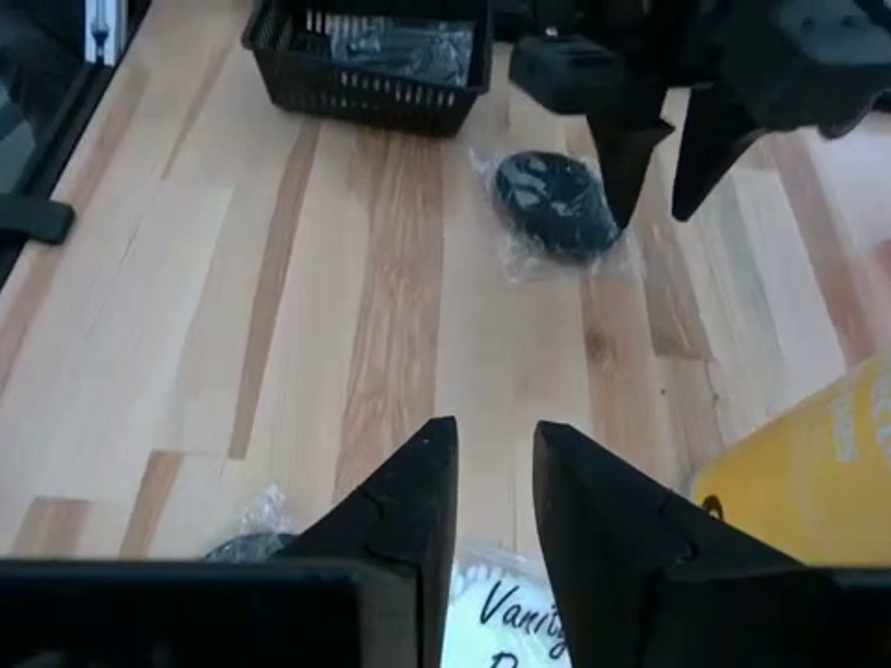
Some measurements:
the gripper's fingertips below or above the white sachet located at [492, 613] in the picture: above
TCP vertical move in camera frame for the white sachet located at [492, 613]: down
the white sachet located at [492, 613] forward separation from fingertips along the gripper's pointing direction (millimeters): 98
